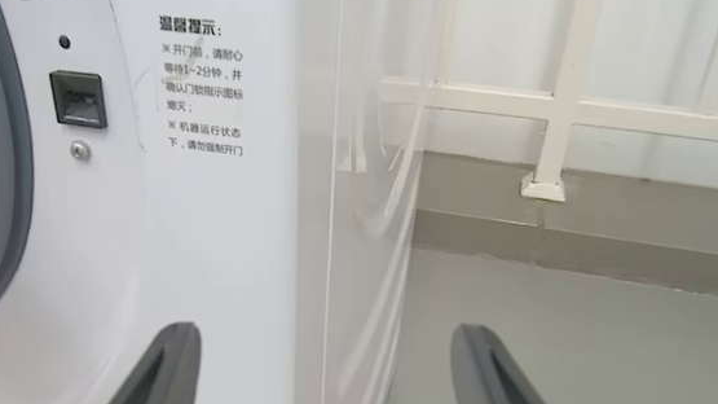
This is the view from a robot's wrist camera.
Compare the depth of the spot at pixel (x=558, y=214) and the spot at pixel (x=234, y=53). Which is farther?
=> the spot at pixel (x=558, y=214)
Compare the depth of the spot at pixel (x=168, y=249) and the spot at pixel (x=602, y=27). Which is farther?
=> the spot at pixel (x=602, y=27)
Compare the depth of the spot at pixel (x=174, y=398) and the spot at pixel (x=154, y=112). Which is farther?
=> the spot at pixel (x=154, y=112)
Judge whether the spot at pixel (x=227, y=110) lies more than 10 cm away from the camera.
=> yes
